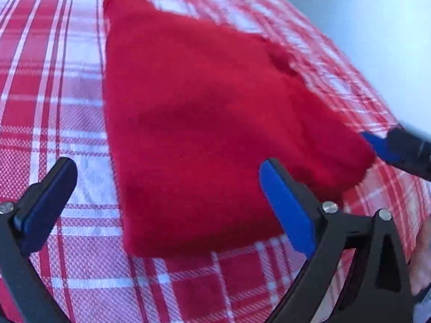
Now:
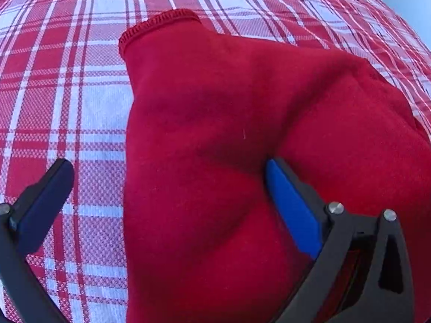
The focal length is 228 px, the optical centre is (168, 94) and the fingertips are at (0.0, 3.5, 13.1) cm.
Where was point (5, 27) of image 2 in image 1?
out of view
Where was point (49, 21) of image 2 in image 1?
[37, 10]
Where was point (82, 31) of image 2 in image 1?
[63, 24]
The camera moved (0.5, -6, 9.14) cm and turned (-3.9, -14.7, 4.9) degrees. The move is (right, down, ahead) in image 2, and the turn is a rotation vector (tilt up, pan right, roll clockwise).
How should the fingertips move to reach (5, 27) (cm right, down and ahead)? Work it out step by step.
Same point in image 1: out of view, so can't triangulate
Depth ≈ 21.6 cm
Right of the camera ≈ -19.8 cm
Down from the camera ≈ -8.2 cm
From the fingertips = (right, down, depth) - fingertips = (-19.8, -8.2, 21.6) - (0.0, 3.5, 13.1) = (-19.8, -11.7, 8.5) cm
Would the fingertips close on that exact spot? no
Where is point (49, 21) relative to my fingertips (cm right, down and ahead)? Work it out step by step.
Same point in image 1: (37, 10)
Lens distortion: too large to triangulate
Depth ≈ 21.5 cm
Right of the camera ≈ -13.0 cm
Down from the camera ≈ -8.0 cm
From the fingertips = (right, down, depth) - fingertips = (-13.0, -8.0, 21.5) - (0.0, 3.5, 13.1) = (-13.0, -11.5, 8.4) cm
Would the fingertips close on that exact spot? no
